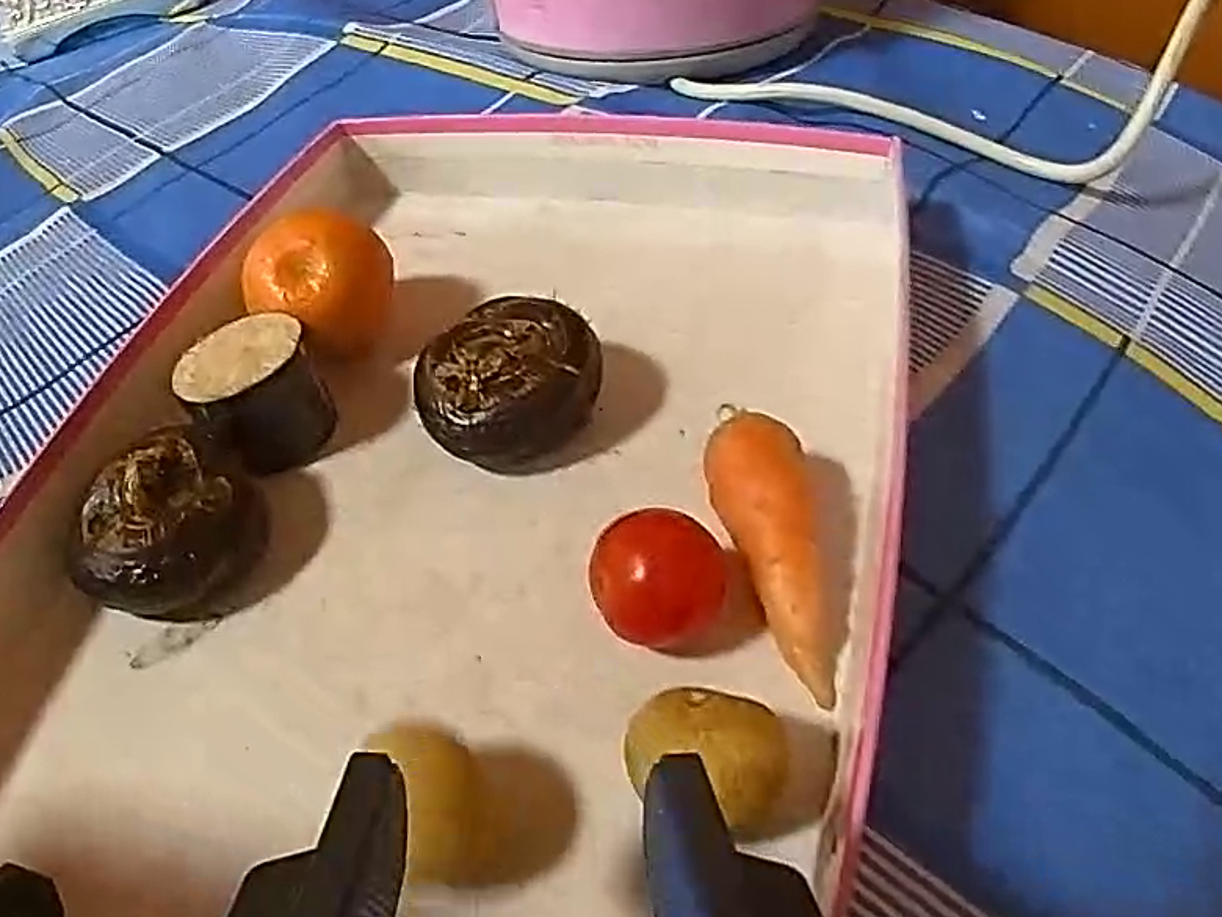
<question>Which is horizontally closer to the image's right edge, the carrot or the pale round fruit at (444, 800)?</question>
<answer>the carrot</answer>
<question>Would a person facing the camera need to reach to their left to get the cut dark stub?</question>
<answer>no</answer>
<question>Is there more horizontal room between the cut dark stub and the right edge of the photo than between it and the left edge?</question>
<answer>yes</answer>
<question>If the photo is rotated 90 degrees clockwise, which ends up farther right: the carrot or the pale round fruit at (444, 800)?</question>
<answer>the carrot</answer>
<question>Which way should a wrist camera swing, left or right, to re-center its view from the tomato at (658, 574) to the pale round fruit at (444, 800)?</question>
<answer>left</answer>
